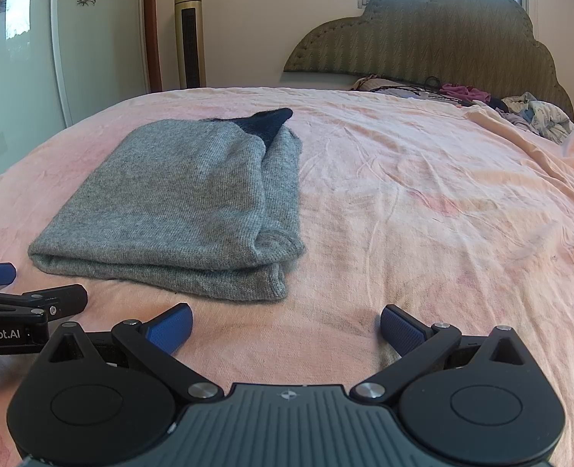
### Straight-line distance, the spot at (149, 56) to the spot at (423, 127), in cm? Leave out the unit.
156.2

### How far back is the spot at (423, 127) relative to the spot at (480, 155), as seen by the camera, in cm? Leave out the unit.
9.1

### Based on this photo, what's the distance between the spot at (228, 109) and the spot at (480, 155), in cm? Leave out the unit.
43.9

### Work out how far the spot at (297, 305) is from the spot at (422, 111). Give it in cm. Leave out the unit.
57.3

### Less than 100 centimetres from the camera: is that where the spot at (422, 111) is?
Yes

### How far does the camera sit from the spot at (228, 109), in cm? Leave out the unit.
49.9

